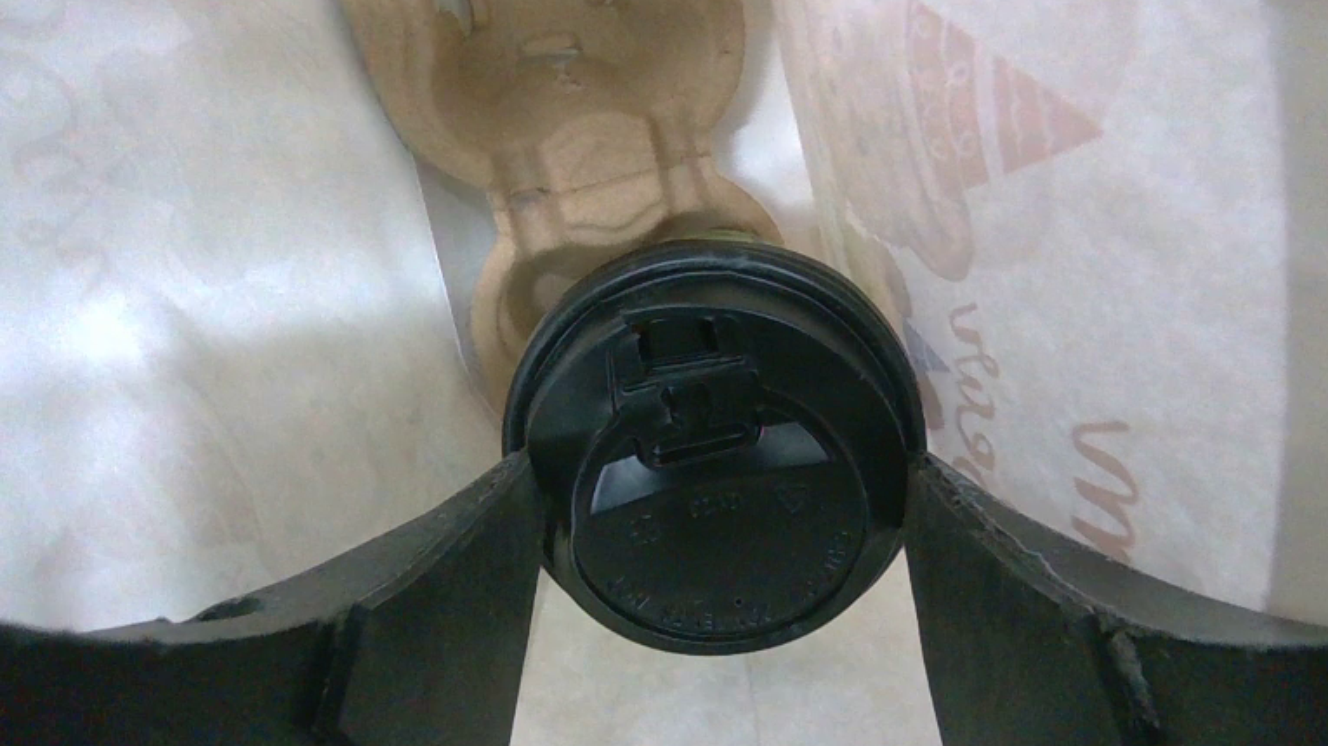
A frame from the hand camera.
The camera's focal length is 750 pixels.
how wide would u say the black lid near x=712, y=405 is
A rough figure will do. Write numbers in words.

seven centimetres

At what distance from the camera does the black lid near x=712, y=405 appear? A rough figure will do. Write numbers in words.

fourteen centimetres

